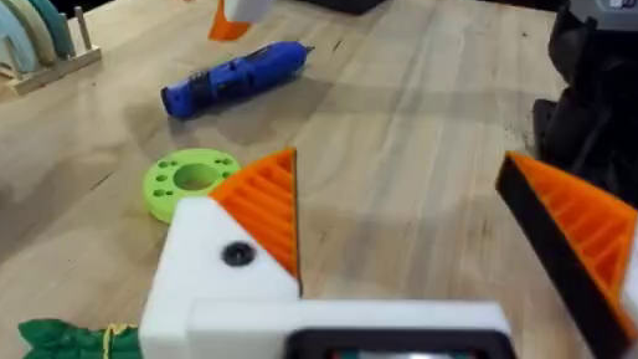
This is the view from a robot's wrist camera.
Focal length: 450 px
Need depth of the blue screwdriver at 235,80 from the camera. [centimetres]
52.5 centimetres

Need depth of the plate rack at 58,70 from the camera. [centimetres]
57.2 centimetres

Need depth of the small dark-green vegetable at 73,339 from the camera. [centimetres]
27.6 centimetres

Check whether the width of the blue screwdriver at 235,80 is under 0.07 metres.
Yes

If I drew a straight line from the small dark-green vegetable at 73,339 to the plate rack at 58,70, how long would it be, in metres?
0.398 metres

